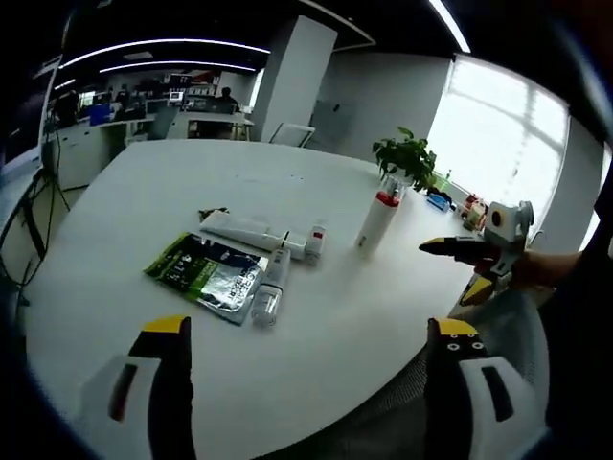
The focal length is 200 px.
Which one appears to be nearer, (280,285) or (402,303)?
(280,285)

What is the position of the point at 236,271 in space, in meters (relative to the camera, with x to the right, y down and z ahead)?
(-0.105, 0.059, 0.269)

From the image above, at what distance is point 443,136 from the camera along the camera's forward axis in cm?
191.2

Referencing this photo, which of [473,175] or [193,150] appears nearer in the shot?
[193,150]

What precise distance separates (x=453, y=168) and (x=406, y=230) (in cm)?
208.9

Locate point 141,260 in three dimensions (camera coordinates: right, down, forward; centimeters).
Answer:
(-25.5, 4.5, 22.3)

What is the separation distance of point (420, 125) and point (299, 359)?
2826 millimetres

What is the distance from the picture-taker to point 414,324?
272 millimetres

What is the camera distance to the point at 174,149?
26.26 inches

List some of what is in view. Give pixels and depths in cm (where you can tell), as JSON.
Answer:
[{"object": "green sachet", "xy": [206, 271], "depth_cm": 24.9}, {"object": "clear bottle", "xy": [269, 299]}, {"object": "red-collared pump bottle", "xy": [375, 219], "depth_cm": 35.0}]

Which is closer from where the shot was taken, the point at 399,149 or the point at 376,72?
the point at 399,149

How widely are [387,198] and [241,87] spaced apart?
20.818 feet

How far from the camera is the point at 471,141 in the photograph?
1640 mm

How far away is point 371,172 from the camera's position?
1218 millimetres

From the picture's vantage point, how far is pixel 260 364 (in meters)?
0.17

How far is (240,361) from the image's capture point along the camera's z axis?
17.1 centimetres

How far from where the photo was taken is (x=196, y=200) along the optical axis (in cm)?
39.8

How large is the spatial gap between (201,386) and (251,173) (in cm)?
58.8
